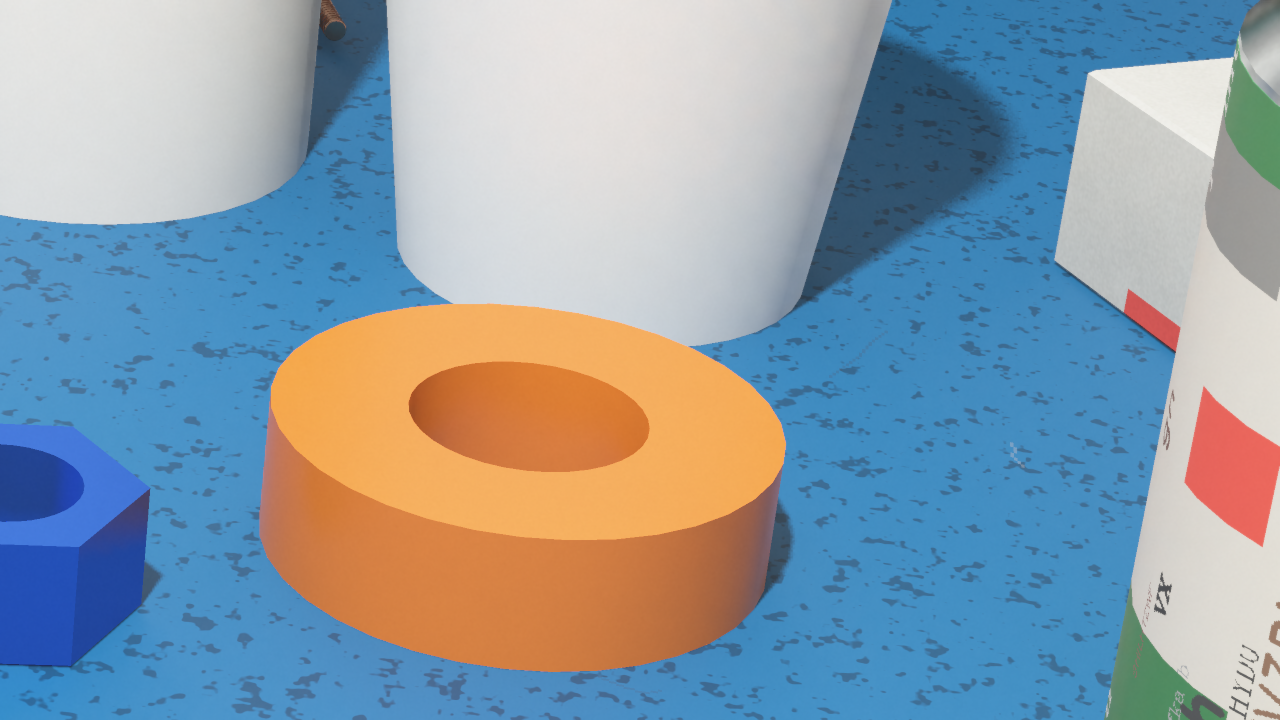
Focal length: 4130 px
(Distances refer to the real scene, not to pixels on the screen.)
From point <669, 575>, how far is point <89, 380>? Around 10.2 cm.
For point <669, 575> and point <872, 107>, whose distance to the camera is larger? point <872, 107>
How far does point <1130, 333> sit from point <1261, 249>? Estimated: 23.0 cm.
